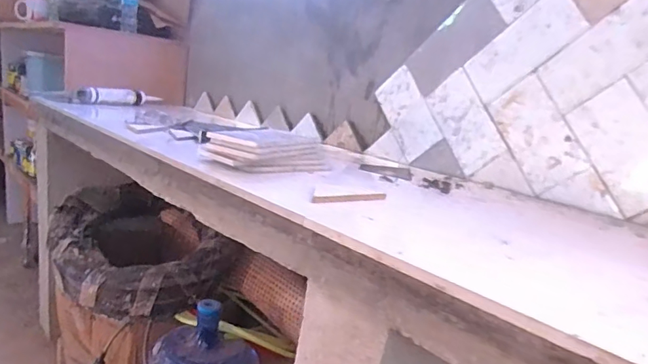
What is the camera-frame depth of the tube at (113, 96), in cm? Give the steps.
Edge pixels: (74, 94), (162, 99)
True span across the view ≈ 28.9 cm
Span in pixels = √((162 - 74)² + (99 - 94)²) = 88 px
Focal length ≈ 490 px
Distance from the camera = focal length × true span / span in pixels = 490 × 28.9 / 88 = 160.9 cm
